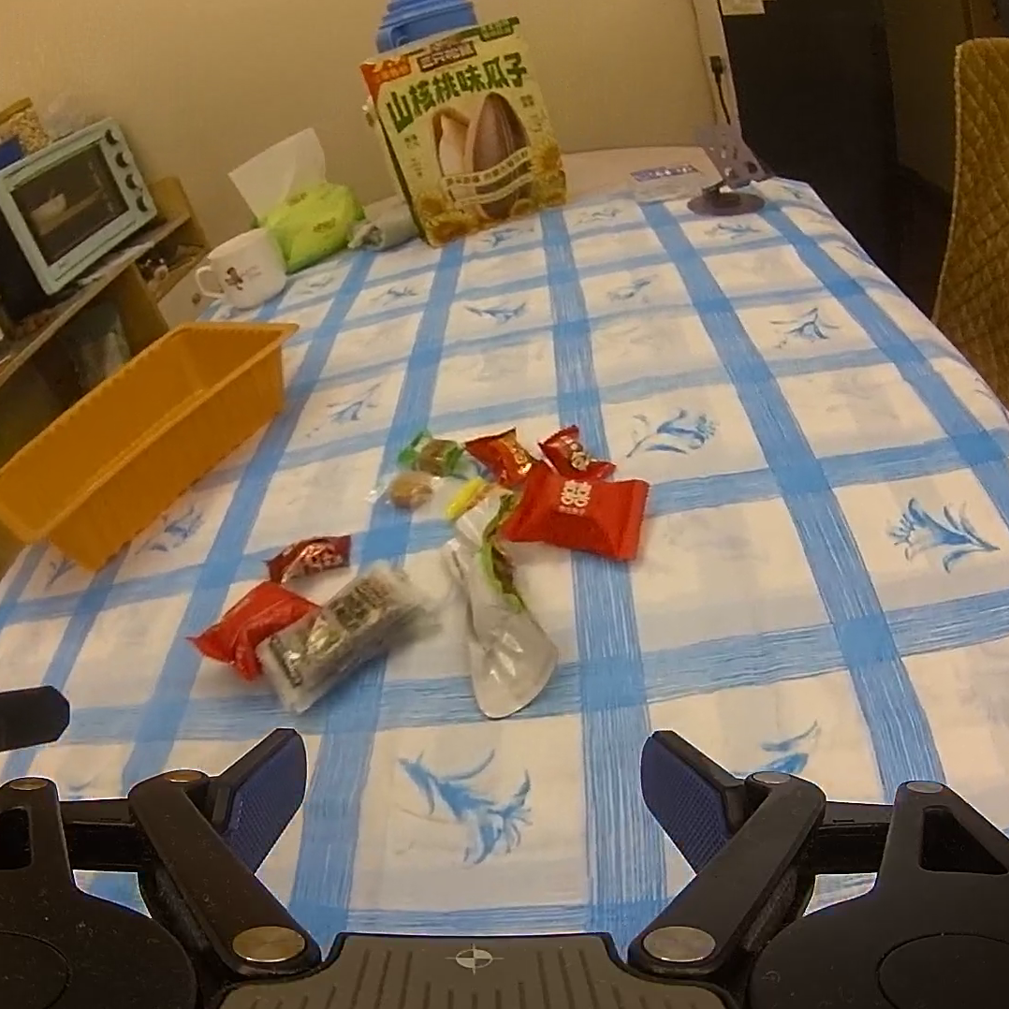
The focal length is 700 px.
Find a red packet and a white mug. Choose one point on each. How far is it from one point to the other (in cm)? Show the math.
Red packet: at (592, 516), depth ≈ 33.9 cm
White mug: at (248, 270), depth ≈ 76.2 cm
Gap in the image plane ≈ 47.4 cm
Depth gap = 76.2 - 33.9 = 42.3 cm
Total distance = √(gap in the image plane² + depth gap²) = √(47.4² + 42.3²) = 63.5 cm
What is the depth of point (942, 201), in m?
2.158
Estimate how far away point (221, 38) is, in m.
1.109
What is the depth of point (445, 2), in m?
0.644
